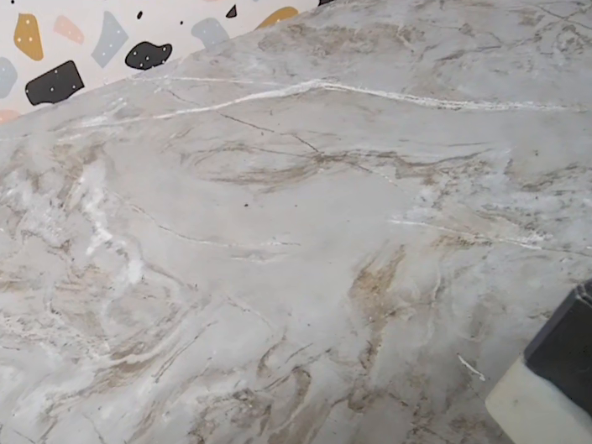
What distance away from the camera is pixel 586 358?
0.548ft

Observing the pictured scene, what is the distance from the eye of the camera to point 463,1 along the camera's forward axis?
65.8 centimetres

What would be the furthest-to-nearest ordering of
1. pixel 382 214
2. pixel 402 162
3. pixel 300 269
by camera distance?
pixel 402 162 → pixel 382 214 → pixel 300 269

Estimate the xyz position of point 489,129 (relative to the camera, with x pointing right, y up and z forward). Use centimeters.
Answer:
(13.1, 5.7, 51.4)

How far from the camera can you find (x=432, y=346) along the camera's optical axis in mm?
364

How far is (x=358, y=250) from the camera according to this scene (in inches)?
16.39

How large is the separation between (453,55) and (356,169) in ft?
0.546

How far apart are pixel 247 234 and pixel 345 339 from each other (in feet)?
0.344

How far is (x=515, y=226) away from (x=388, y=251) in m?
0.081

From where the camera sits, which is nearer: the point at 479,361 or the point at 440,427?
the point at 440,427

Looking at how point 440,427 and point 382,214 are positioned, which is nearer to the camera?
point 440,427

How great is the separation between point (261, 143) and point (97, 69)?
202 millimetres

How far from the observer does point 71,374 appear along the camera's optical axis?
32.2cm

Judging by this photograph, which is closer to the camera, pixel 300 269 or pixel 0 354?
pixel 0 354

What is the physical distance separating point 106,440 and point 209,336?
0.301 feet

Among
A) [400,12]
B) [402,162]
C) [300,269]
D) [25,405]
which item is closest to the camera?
[25,405]

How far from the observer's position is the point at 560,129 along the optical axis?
515mm

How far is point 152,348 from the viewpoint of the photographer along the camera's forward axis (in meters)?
0.342

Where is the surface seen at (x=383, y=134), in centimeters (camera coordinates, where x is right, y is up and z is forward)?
(5.8, 5.8, 50.8)

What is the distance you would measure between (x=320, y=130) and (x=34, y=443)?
1.084 feet

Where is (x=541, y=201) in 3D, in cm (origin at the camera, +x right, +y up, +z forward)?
(15.0, 0.6, 45.8)

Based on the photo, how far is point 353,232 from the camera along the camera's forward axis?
0.428 m

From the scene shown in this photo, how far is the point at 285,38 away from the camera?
61.6 cm
